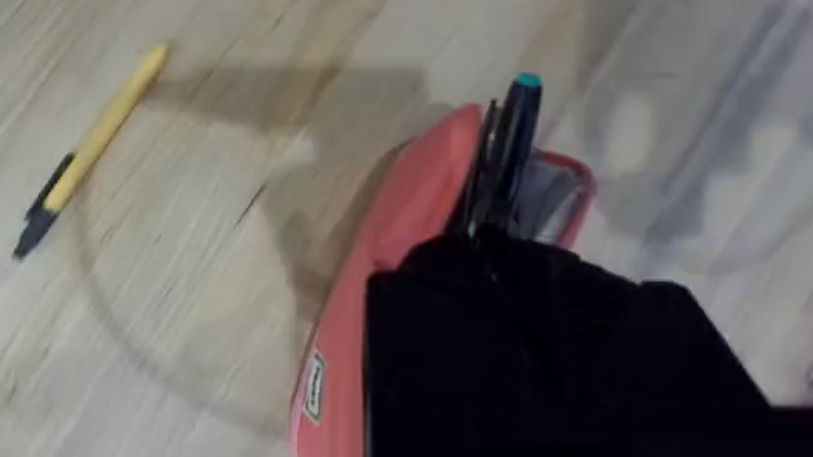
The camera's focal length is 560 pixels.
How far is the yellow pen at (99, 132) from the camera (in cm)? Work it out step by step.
True size ≈ 14.7 cm
Edge pixels: (13, 255), (161, 45)
Apparent size = √((161 − 13)² + (255 − 45)²) = 257 px
Distance from the camera = focal length × true size / apparent size = 560 × 14.7 / 257 = 32.0 cm
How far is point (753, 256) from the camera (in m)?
0.386
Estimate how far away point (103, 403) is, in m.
0.335
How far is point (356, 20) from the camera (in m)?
0.346
